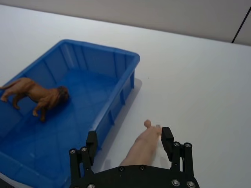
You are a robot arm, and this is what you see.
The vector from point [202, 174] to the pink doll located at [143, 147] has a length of 9.7 cm.
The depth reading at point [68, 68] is 35.8 cm.
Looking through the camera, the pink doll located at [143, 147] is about 19.0 cm away.
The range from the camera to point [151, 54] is 40.1 cm.
